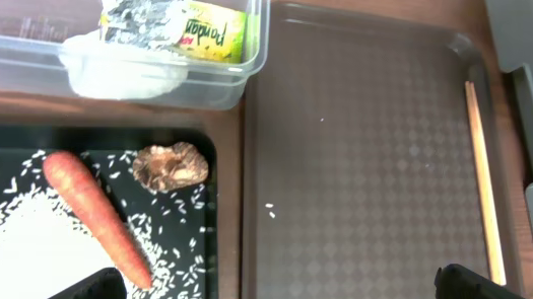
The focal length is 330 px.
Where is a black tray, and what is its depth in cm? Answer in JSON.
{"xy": [87, 137], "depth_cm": 28.5}
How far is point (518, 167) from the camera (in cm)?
40.3
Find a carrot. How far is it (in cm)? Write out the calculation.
Location: (96, 219)
Opposite edges: (51, 154), (151, 279)
Size in pixels = √((151 - 51)² + (279 - 154)²) = 160 px
Physical size ≈ 13.1 cm
Distance from the camera = focal length × physical size / size in pixels = 330 × 13.1 / 160 = 27.0 cm
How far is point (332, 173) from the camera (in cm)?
34.5
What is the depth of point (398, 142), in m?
0.372
